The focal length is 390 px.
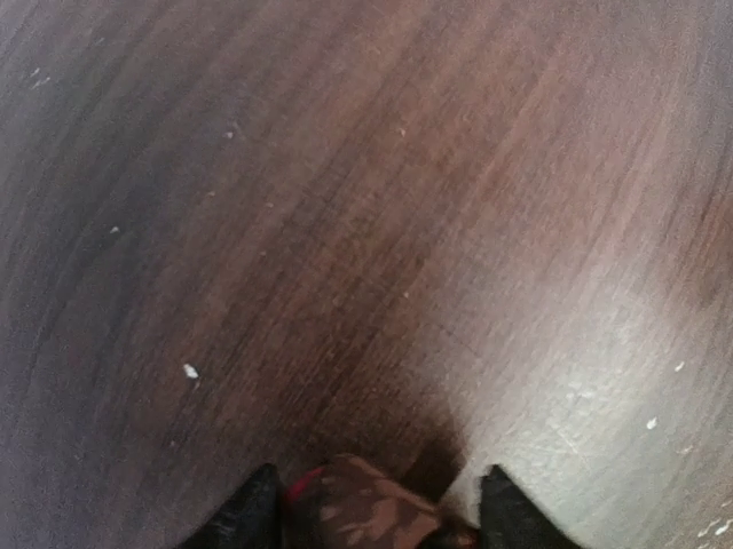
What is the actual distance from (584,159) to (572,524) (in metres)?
0.124

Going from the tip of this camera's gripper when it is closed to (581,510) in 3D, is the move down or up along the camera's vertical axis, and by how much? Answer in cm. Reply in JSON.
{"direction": "down", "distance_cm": 2.6}

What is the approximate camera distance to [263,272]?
108mm

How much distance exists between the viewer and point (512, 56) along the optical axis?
0.346 ft

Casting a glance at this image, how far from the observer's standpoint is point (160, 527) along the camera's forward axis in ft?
0.359

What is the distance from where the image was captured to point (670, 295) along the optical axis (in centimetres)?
10.5

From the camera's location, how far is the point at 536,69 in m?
0.105

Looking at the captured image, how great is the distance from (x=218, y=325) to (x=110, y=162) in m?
0.071

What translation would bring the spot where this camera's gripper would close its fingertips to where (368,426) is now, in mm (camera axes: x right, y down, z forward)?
(-3, -12, 14)

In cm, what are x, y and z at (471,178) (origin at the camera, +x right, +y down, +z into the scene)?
(2.7, -3.1, 10.6)

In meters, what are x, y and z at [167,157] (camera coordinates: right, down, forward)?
(-0.067, -0.042, 0.108)

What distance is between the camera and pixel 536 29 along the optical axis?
105 millimetres

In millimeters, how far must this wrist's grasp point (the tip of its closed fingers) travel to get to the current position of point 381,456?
15

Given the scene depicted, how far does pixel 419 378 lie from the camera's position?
0.107 meters

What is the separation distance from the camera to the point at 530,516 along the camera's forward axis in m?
0.065

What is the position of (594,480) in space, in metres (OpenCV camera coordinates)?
(0.075, 0.067, 0.106)

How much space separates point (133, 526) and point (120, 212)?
0.390ft

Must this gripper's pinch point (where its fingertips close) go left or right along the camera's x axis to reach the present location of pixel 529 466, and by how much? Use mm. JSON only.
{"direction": "right", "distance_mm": 47}

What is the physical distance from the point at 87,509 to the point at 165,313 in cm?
9.9

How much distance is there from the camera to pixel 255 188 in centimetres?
10.7

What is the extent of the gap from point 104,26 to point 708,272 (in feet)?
0.841

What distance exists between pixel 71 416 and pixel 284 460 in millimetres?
88
